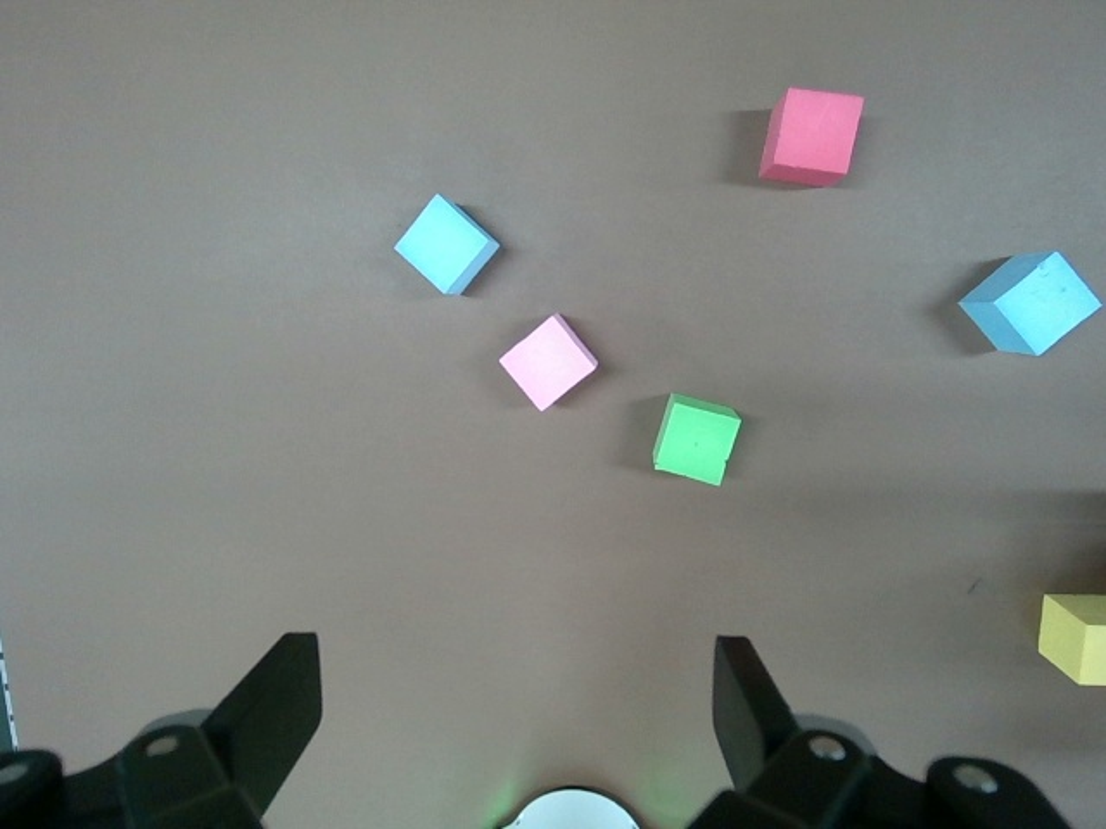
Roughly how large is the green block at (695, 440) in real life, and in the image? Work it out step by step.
True size: about 6.7 cm
Endpoints: (686, 477), (706, 403)
Size in pixels = sqrt((706 - 686)^2 + (477 - 403)^2) = 77 px
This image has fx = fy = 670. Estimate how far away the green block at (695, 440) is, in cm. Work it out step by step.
Distance = focal length * true size / size in pixels = 670 * 6.7 / 77 = 58.3 cm
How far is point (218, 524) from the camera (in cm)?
70.2
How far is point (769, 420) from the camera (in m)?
0.635
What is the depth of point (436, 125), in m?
0.612
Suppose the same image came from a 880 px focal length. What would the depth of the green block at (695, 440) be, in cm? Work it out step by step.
Distance = focal length * true size / size in pixels = 880 * 6.7 / 77 = 76.6 cm
